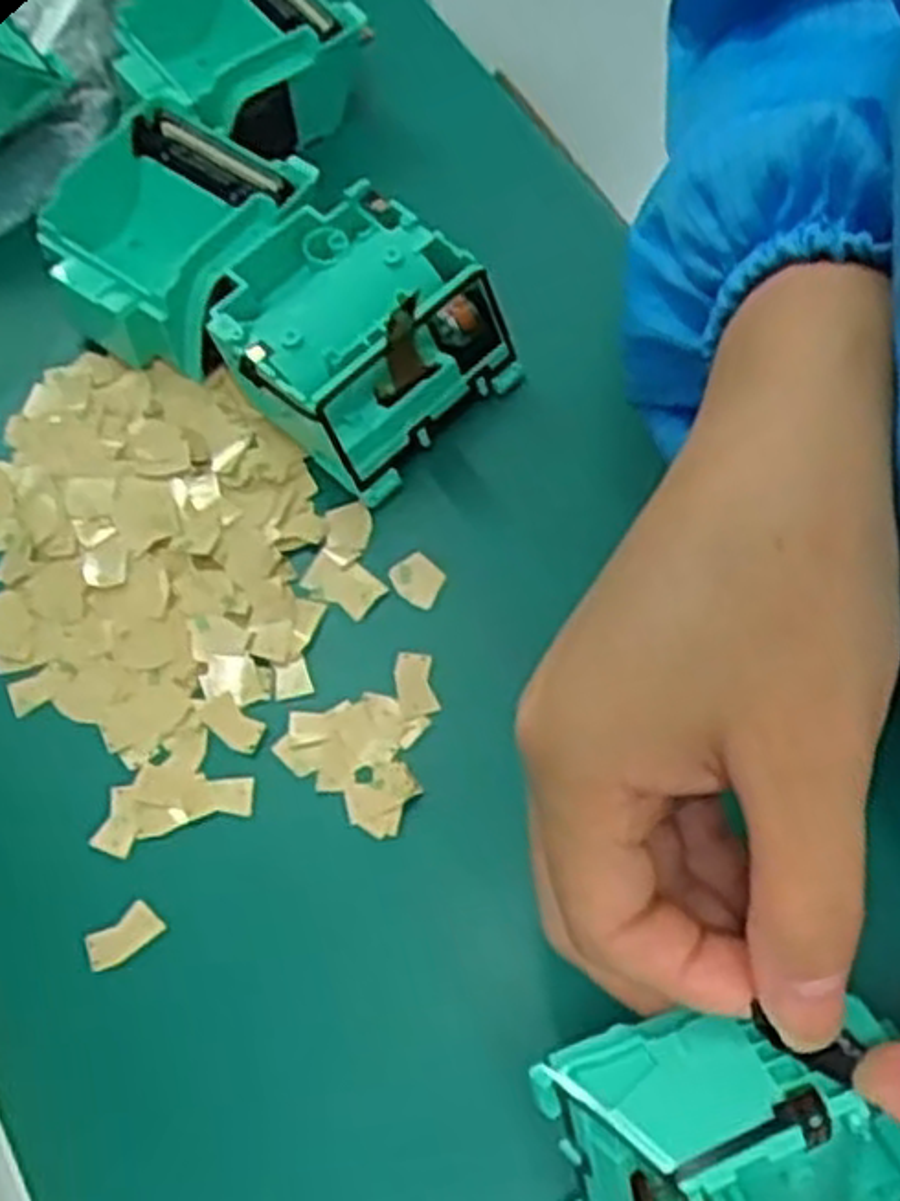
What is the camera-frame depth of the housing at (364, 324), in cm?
39.8
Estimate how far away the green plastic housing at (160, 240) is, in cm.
41.6
